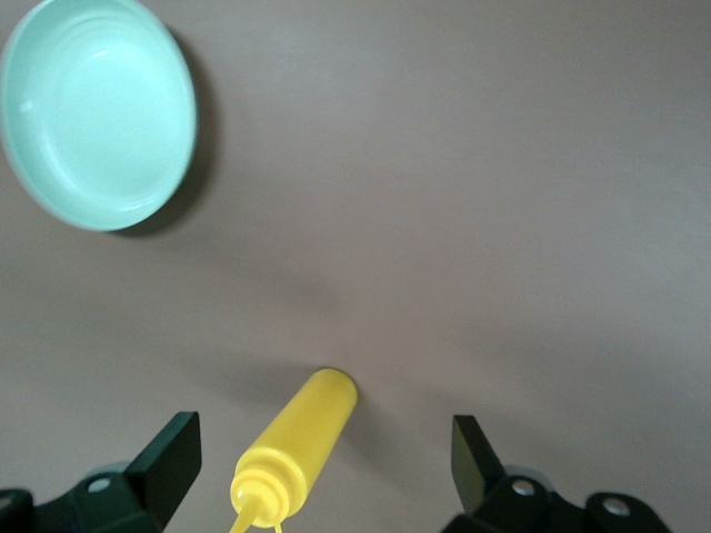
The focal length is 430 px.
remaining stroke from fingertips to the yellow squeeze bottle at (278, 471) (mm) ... 78
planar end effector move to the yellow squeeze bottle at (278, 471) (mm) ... left by 35, down by 68
